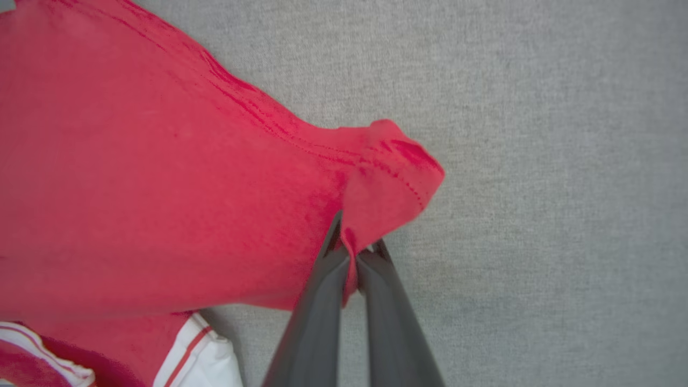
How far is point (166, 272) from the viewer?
0.161 meters

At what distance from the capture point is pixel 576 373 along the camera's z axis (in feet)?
0.484

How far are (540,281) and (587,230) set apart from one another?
3.8 cm

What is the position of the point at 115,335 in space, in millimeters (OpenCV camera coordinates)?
(-151, 95, 168)

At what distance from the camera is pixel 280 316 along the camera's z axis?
15.8cm

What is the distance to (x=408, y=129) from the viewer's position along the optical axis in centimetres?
14.5

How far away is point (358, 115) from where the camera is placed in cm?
14.7

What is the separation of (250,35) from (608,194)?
0.727 ft

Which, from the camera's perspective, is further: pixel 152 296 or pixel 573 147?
pixel 152 296

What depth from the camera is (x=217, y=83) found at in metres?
0.152

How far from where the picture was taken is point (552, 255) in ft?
0.470

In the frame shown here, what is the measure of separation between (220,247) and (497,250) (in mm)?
160

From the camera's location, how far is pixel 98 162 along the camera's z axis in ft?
0.531

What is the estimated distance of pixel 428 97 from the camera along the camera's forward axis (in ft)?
0.473

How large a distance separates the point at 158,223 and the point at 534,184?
0.219 meters

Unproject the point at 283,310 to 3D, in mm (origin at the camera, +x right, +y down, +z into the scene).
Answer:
(-35, 69, 153)

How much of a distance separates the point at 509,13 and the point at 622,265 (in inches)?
6.08

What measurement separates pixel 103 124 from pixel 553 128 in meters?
0.266

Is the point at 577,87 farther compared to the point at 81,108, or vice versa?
the point at 81,108

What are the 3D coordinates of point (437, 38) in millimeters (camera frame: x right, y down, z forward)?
(52, -85, 143)
